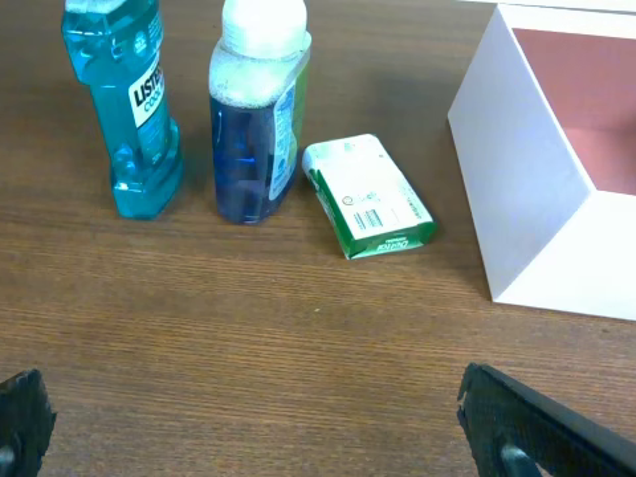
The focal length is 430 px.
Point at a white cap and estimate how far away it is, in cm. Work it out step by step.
Position in the image: (264, 24)
Endpoints: (223, 29), (305, 29)
Span in the image = 305 - 223 = 82 px
True span: about 4.1 cm
Depth = focal length * true span / span in the image = 430 * 4.1 / 82 = 21.5 cm
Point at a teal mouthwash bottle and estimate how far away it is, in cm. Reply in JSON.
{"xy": [110, 27], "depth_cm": 18.8}
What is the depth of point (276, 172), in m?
0.262
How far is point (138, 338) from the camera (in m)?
0.234
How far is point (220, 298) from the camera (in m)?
0.251
